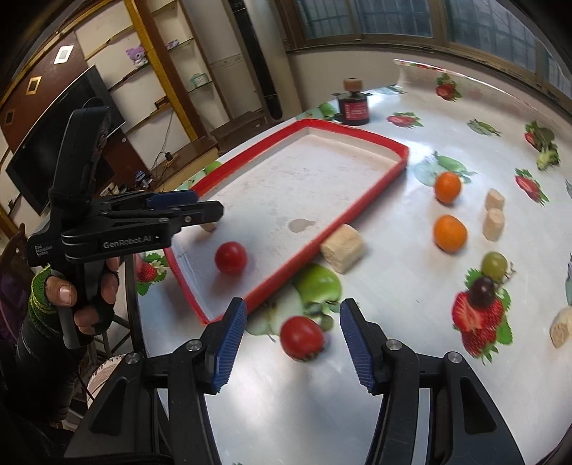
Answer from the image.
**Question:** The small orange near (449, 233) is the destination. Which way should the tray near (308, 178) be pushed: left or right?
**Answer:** right

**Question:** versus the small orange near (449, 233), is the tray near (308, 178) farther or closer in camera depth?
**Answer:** farther

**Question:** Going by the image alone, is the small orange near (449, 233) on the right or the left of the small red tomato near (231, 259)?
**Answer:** right

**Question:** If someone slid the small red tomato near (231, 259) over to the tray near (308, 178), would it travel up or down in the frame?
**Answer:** up

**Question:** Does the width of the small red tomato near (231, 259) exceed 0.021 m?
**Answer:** yes

